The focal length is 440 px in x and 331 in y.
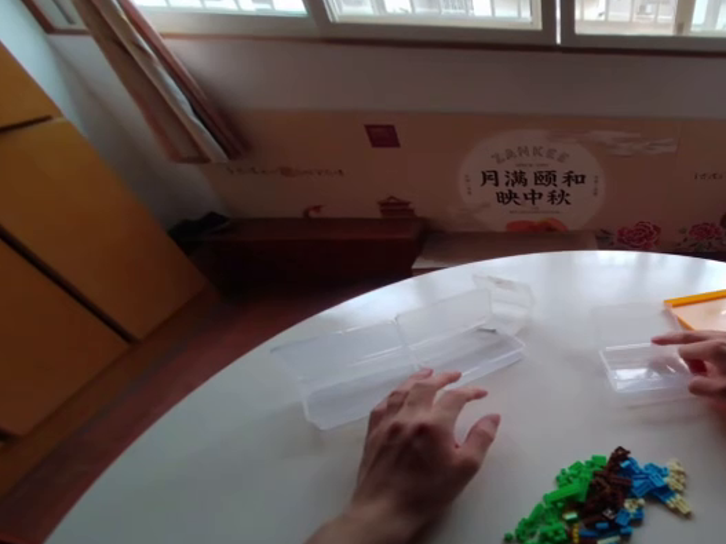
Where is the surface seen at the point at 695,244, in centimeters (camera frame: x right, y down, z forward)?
(145.8, -21.6, 171.8)

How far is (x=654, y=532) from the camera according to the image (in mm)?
228

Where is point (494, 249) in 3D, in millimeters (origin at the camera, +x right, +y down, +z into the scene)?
(520, -148, 1960)

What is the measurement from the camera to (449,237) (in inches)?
81.28

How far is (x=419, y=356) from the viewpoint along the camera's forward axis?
0.460 m

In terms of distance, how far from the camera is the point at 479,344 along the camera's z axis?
0.484 m

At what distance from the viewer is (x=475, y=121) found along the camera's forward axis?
5.625 feet

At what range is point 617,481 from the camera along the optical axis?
0.267 meters

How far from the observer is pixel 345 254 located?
2045mm

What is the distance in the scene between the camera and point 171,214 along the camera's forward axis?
2.212 meters

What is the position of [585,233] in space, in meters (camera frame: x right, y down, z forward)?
(0.904, -0.252, 1.826)

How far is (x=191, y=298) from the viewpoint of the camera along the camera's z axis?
1936 millimetres
